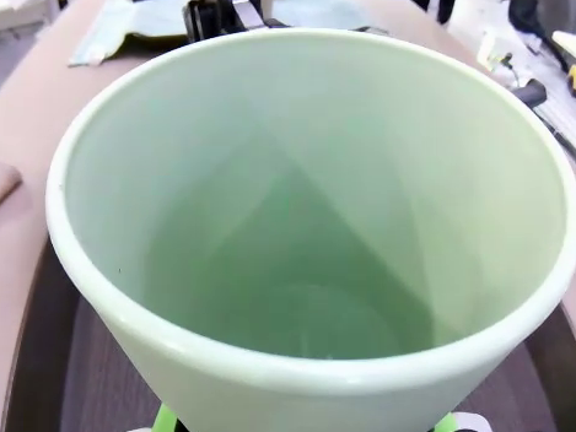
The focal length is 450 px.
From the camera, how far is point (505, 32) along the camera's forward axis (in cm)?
77.9

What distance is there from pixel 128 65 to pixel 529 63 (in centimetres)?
94.5

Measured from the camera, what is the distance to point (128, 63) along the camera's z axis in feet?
1.51

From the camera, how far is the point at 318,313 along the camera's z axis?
0.15m

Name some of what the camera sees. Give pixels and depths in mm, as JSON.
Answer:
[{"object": "tumbler", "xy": [307, 260], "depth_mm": 143}]

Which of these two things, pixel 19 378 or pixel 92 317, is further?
pixel 92 317

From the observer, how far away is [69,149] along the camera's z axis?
0.246 ft

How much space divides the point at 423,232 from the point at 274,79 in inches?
2.23

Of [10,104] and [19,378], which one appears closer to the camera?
[19,378]

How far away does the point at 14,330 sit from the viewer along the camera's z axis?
213 mm

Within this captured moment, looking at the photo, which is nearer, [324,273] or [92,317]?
[324,273]

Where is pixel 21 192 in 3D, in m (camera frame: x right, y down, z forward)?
(-0.202, -0.021, 0.298)

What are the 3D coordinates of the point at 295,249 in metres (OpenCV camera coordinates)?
(0.002, 0.011, 0.141)

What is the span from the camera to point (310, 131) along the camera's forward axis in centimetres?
12.0

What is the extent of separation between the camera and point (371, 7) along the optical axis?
0.67 meters

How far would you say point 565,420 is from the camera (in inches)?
7.23

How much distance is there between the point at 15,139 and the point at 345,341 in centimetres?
35.2
